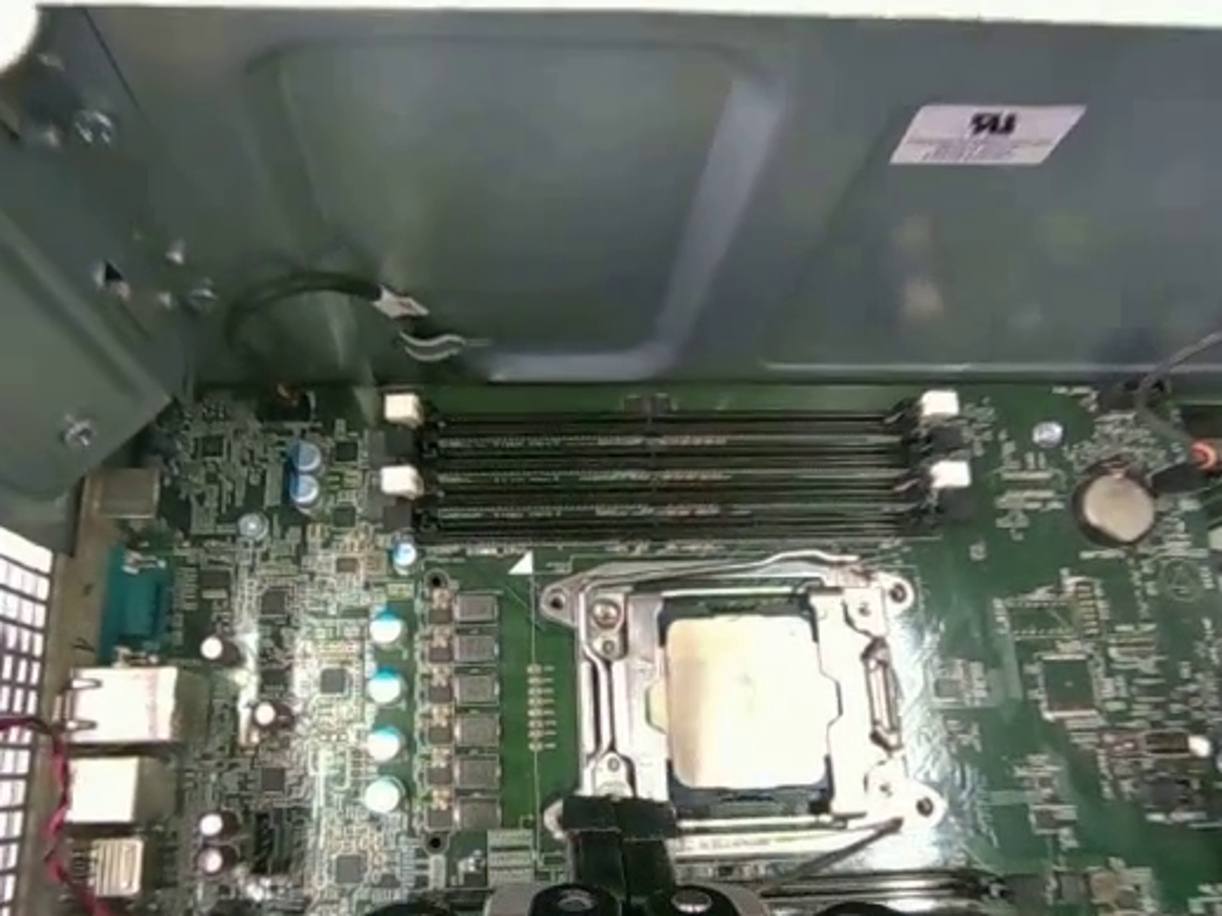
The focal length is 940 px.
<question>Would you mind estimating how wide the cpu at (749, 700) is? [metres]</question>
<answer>0.046 metres or so.</answer>
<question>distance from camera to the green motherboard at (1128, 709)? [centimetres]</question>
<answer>The camera is 25.5 centimetres from the green motherboard at (1128, 709).</answer>
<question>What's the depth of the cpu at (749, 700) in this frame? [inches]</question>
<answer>Estimated at 9.5 inches.</answer>
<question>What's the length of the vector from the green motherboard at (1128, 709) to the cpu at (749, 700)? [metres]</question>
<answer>I get 0.109 metres.</answer>
